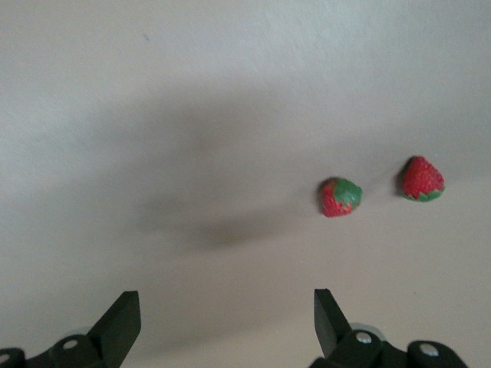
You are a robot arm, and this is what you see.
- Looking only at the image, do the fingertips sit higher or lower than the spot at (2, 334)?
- Higher.
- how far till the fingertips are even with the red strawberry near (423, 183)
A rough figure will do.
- Roughly 0.08 m.
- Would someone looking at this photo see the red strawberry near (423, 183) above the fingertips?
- Yes.
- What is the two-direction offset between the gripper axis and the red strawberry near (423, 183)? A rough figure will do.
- Right by 0.15 m, up by 0.05 m.
